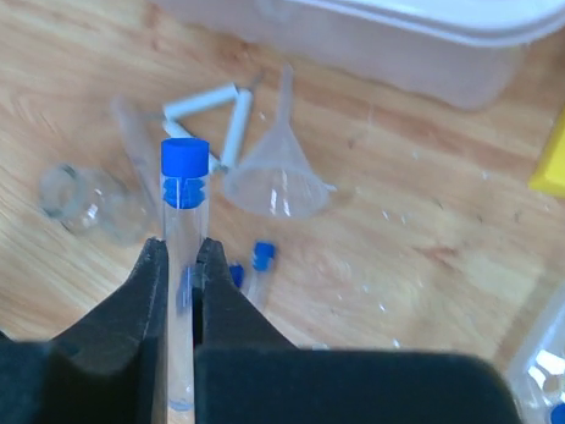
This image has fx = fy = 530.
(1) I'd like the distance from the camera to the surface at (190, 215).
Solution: About 5 in.
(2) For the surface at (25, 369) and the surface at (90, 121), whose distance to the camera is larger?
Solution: The surface at (90, 121).
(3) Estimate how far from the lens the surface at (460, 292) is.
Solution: About 12 in.
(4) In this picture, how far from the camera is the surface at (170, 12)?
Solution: About 15 in.
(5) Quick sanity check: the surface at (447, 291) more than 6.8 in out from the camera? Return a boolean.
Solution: True
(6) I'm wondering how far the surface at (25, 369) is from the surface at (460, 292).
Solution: About 12 in.
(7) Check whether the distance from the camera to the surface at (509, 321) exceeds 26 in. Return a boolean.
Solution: False
